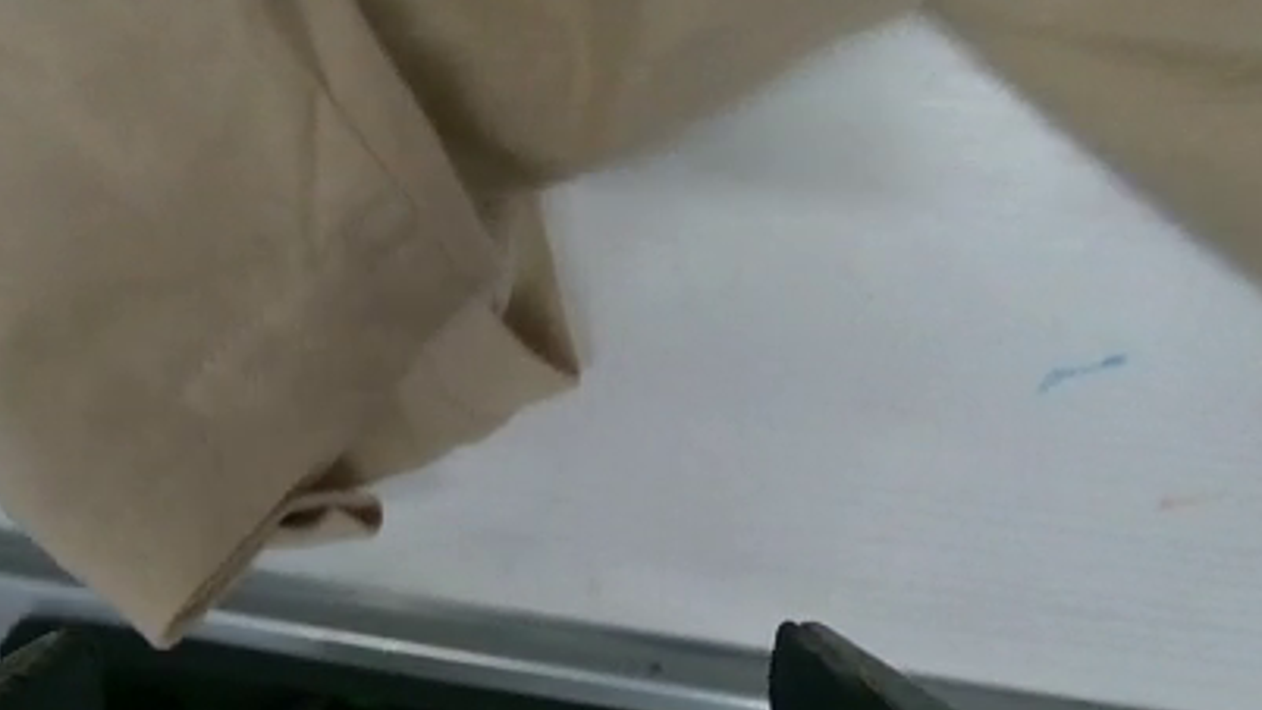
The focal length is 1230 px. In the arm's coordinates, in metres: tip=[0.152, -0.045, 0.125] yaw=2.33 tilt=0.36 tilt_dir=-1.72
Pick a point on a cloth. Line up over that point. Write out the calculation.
Cloth: pixel (202, 1)
Spot straight below the gripper: (591, 255)
Offset right in the picture ≈ -0.045 m
Offset up in the picture ≈ 0.061 m
Picture right, in the arm's axes = (cos(yaw), sin(yaw)) = (cos(2.33), sin(2.33)) = (-0.688, 0.725)
Picture up, in the arm's axes = (-sin(yaw), cos(yaw)) = (-0.725, -0.688)
Move = offset right × picture right + offset up × picture up = -0.045 × (-0.688, 0.725) + 0.061 × (-0.725, -0.688) = (-0.013, -0.075) m
Target = tip + move = (0.152, -0.045) + (-0.013, -0.075) = (0.139, -0.120) m
Length of the move = √((-0.013)² + (-0.075)²) = 0.076 m
Lined up before moving (within 0.02 m)? 0.076 ≥ 0.02, so no
